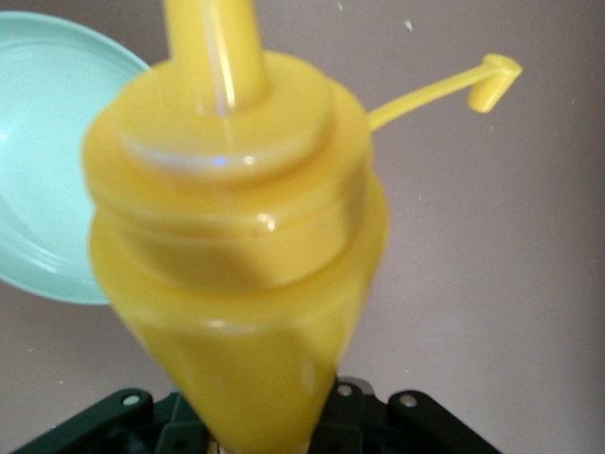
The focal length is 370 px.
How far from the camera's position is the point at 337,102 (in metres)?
0.244

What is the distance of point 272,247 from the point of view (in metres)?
0.138

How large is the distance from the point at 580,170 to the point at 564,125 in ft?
0.143

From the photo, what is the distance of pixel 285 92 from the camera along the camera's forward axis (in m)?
0.193

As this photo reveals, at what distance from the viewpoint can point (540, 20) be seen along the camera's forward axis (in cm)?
24.2

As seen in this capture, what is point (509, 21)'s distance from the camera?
0.242 meters

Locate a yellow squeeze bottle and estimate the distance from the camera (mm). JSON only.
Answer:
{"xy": [237, 247], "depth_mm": 129}

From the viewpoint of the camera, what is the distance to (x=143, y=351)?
1.132 feet

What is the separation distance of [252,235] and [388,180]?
7.03 inches

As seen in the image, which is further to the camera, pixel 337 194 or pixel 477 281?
pixel 477 281

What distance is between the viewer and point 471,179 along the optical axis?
0.289m

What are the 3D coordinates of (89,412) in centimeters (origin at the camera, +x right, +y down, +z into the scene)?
(-6.2, 5.3, 10.4)

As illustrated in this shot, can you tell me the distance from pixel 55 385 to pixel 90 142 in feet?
1.000

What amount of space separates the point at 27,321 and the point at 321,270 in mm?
306

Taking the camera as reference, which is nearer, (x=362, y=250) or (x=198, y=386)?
(x=198, y=386)

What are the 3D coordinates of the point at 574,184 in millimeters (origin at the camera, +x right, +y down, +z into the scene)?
(220, -36, 296)

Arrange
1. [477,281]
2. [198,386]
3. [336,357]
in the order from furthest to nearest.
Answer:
[477,281] > [336,357] > [198,386]

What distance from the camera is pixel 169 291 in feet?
0.374
